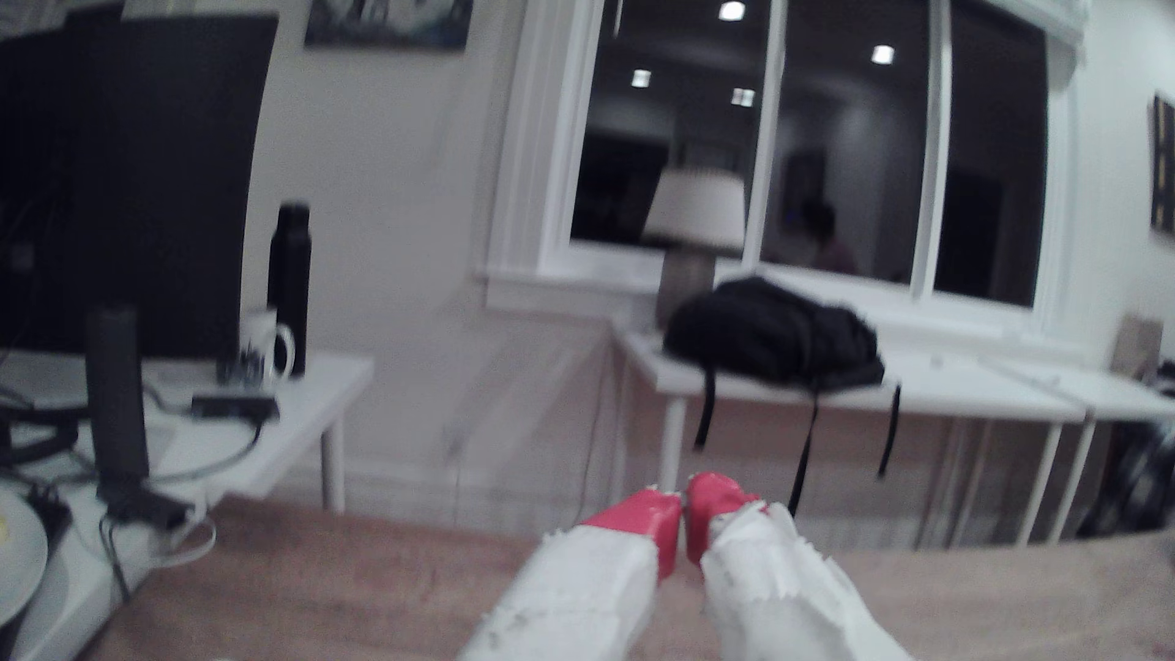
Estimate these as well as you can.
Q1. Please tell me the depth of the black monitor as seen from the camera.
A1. 48.6cm

